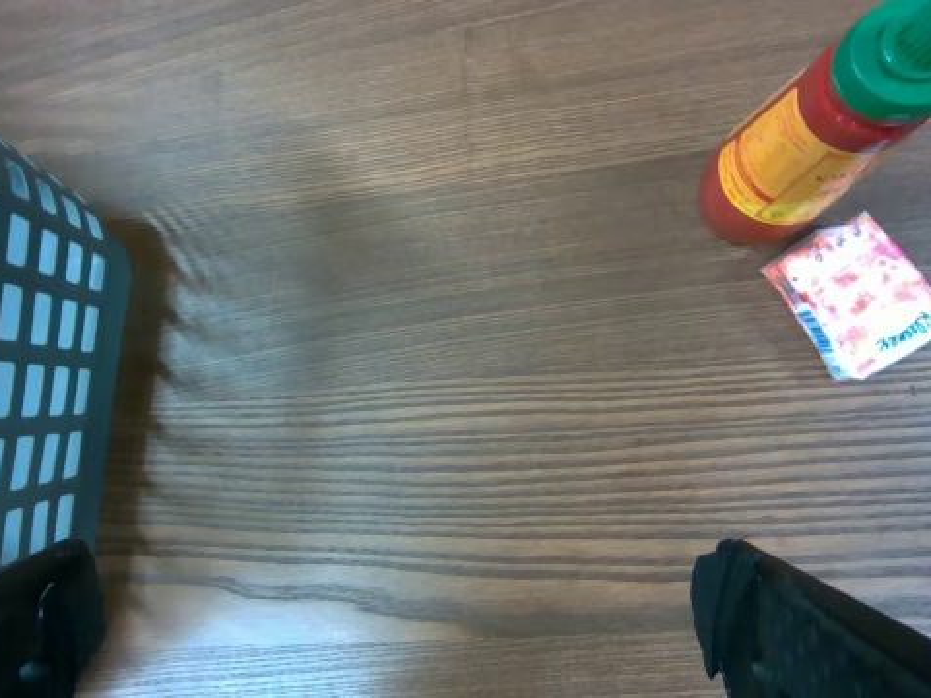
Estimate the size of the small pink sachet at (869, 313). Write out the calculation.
Real size ≈ 7.5 cm
Edges: (816, 233), (899, 357)
Apparent size = sqrt((899 - 816)^2 + (357 - 233)^2) = 149 px
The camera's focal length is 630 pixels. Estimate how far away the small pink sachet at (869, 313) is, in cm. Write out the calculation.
Distance from the camera = focal length * real size / apparent size = 630 * 7.5 / 149 = 31.7 cm
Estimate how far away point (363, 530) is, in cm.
37.9
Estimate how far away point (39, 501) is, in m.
0.331
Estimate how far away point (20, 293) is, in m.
0.301
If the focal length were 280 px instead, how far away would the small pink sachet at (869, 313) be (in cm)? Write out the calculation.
Distance from the camera = focal length * real size / apparent size = 280 * 7.5 / 149 = 14.1 cm
